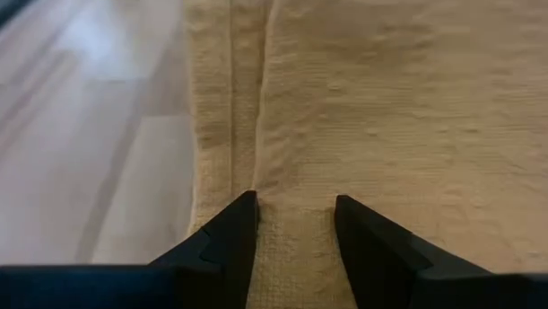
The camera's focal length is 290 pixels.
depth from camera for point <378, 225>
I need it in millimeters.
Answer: Around 79mm
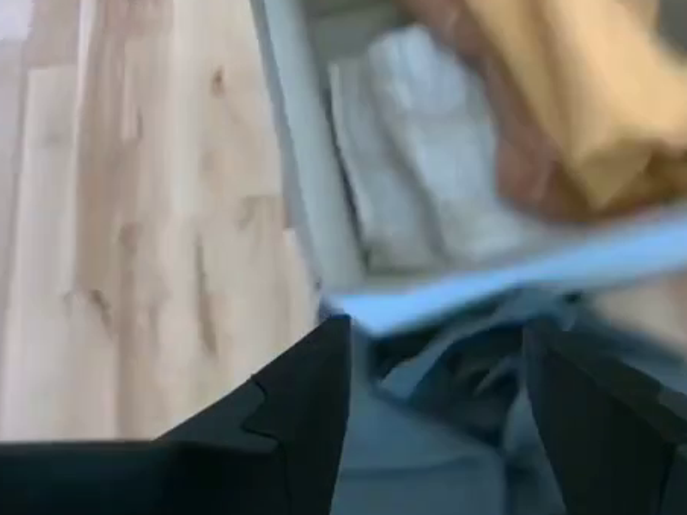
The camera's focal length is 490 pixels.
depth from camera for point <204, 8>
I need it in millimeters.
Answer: Around 451mm
